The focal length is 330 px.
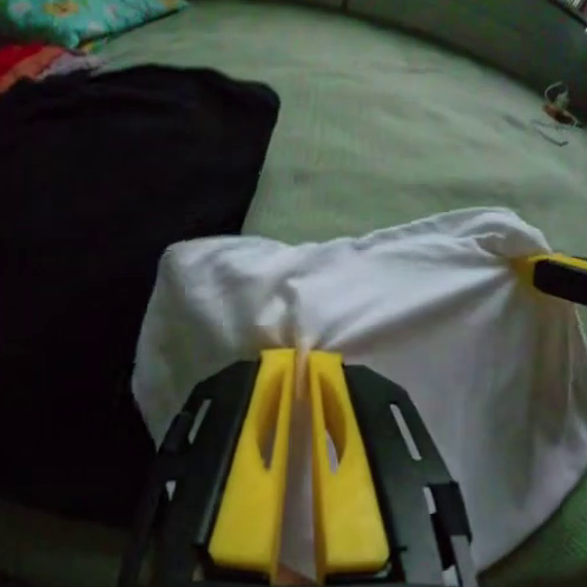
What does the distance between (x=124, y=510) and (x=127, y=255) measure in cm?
16.9

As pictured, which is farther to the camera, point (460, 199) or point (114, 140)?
point (460, 199)

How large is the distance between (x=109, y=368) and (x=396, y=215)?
1.022 feet

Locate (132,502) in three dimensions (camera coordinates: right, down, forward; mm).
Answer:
(-107, 129, 171)

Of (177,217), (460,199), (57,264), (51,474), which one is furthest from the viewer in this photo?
(460,199)

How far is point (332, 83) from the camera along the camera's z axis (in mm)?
542

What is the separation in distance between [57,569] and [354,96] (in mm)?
715

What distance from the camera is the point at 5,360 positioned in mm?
159

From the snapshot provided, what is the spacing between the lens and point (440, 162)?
44.6 cm

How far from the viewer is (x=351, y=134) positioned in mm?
437

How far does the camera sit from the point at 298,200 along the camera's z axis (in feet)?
1.12

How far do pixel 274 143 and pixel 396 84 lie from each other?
0.41 meters

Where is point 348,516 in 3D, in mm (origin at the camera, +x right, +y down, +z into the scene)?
(12, 48, 60)

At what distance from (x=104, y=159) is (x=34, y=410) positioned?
0.618 feet

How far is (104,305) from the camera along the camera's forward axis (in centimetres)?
19.1

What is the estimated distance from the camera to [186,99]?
0.29 metres

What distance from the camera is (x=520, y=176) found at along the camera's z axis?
1.628 feet

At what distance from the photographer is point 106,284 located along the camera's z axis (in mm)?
196

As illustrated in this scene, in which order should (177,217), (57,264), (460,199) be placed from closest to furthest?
(57,264), (177,217), (460,199)

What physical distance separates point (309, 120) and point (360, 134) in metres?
0.07

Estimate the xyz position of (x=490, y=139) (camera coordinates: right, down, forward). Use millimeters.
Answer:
(376, -322, 563)

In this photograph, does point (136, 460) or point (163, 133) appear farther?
point (163, 133)

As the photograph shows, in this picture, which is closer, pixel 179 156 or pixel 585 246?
pixel 179 156
